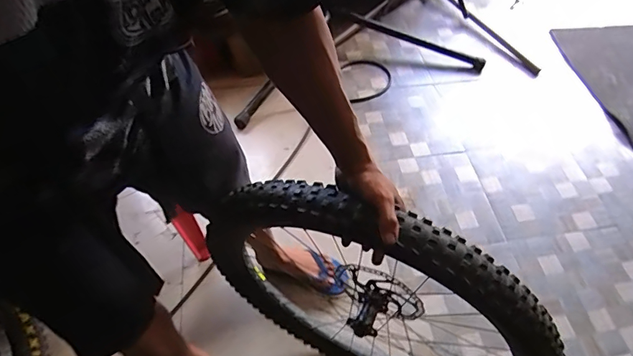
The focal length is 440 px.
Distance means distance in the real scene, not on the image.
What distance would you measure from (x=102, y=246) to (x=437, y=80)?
1553 millimetres

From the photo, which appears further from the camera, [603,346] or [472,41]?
[472,41]

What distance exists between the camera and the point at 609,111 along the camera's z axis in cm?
162.6

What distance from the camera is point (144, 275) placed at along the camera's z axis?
2.097 ft

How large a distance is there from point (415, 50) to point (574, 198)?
90.7cm

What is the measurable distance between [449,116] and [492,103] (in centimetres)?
20.6

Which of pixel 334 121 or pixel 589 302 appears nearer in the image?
pixel 334 121

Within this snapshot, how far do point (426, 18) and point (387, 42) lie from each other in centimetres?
36.9

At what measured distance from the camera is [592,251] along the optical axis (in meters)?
1.27

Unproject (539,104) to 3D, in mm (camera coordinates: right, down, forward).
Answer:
(914, -303, 1737)

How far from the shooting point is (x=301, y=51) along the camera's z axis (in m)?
0.49

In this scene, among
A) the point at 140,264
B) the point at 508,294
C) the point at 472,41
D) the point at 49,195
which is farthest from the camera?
the point at 472,41

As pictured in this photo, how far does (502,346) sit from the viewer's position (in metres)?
0.67

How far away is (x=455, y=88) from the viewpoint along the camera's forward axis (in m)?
1.80

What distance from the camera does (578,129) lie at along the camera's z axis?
1.63 m

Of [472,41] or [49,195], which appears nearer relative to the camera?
[49,195]

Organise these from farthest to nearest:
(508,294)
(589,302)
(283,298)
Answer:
(589,302) → (283,298) → (508,294)

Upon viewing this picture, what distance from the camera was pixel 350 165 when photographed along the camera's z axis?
56.7 centimetres

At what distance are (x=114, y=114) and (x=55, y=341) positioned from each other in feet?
2.82

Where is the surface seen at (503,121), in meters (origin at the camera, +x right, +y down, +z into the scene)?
(0.749, -0.225, 1.701)

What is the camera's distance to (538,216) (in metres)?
1.35

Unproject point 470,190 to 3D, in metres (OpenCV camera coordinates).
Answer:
(0.520, 0.040, 1.427)

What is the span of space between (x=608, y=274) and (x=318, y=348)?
88.9cm
